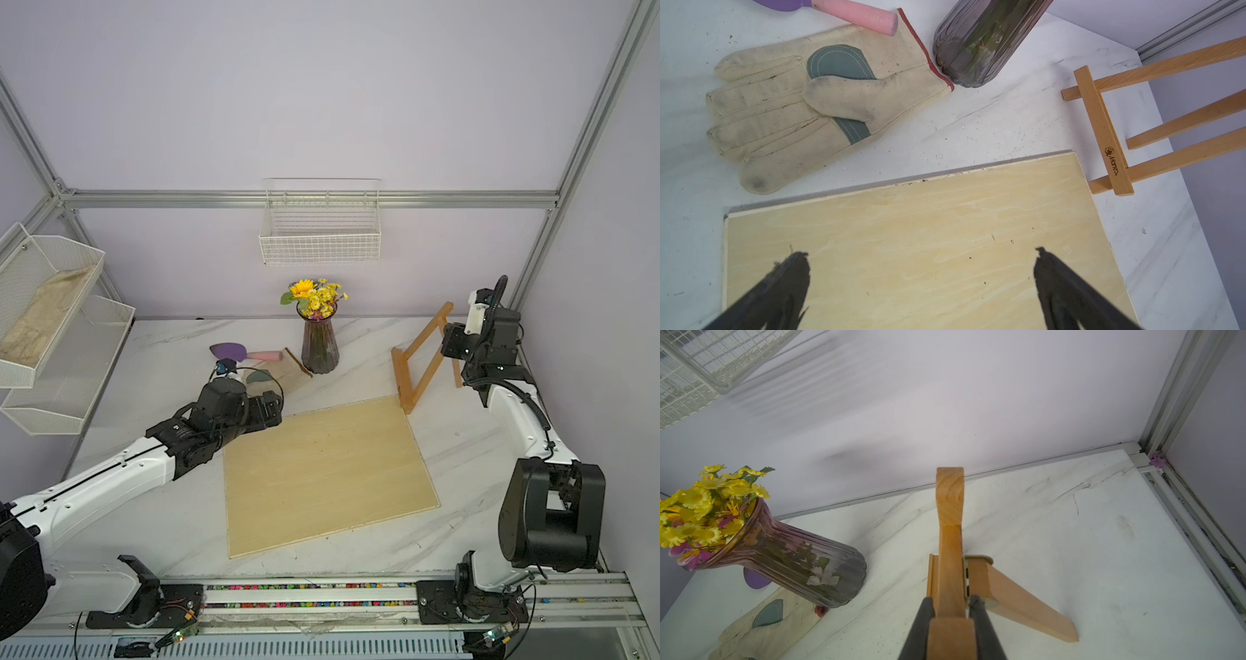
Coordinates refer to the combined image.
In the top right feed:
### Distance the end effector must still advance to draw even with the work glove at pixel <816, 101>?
159 mm

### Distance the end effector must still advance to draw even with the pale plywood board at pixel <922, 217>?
124 mm

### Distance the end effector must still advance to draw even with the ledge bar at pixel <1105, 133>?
245 mm

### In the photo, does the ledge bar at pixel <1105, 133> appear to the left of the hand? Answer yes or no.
No

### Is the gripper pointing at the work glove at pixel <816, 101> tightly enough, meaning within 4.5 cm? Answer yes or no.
No

